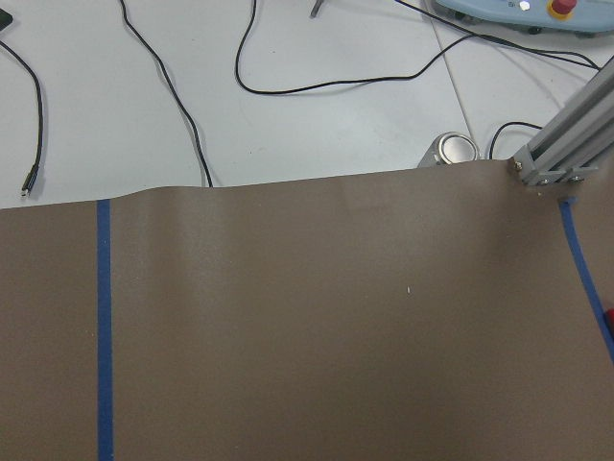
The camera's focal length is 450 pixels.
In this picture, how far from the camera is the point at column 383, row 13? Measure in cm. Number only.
62.2
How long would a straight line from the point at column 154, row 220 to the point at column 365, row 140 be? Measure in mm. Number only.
284
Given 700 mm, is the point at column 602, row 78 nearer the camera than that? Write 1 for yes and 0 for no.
1
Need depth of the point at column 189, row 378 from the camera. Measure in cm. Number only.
32.5
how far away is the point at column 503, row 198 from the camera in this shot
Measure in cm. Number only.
40.6
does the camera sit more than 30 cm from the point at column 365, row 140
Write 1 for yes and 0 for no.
1
